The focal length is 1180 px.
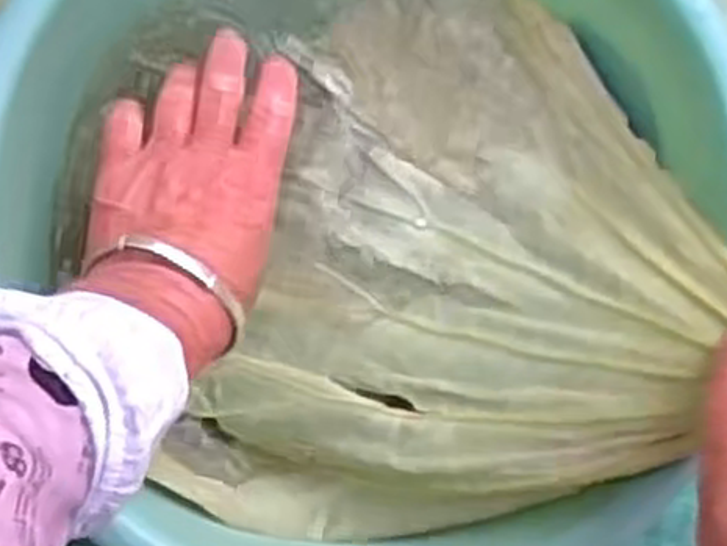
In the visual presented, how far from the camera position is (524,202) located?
564 mm

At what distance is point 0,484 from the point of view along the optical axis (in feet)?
1.014

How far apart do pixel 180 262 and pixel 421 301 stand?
14.6cm

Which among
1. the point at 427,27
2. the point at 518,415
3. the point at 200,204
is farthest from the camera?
the point at 427,27

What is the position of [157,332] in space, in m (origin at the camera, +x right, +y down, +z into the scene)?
(-0.069, 0.020, 0.390)

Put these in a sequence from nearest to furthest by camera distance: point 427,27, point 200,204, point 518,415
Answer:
1. point 200,204
2. point 518,415
3. point 427,27

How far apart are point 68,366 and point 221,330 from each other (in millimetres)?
95

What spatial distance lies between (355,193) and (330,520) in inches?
6.11

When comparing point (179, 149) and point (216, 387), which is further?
point (216, 387)

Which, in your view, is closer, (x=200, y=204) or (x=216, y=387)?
(x=200, y=204)

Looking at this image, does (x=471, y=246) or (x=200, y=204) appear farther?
(x=471, y=246)

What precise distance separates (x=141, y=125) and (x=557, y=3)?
203mm

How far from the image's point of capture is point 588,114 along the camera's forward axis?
0.575 metres

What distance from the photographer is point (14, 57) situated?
474 mm

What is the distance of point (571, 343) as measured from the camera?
52.9 cm

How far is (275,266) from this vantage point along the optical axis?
1.845ft

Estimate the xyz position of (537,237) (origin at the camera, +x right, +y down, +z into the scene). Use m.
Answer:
(0.081, -0.017, 0.559)

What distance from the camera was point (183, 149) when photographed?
1.596ft

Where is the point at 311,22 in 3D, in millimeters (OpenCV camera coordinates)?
(-24, -117, 564)

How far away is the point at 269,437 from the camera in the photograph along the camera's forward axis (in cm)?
54.7

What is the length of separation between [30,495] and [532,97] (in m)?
0.343

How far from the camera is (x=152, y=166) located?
0.481m

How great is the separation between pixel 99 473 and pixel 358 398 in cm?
19.2
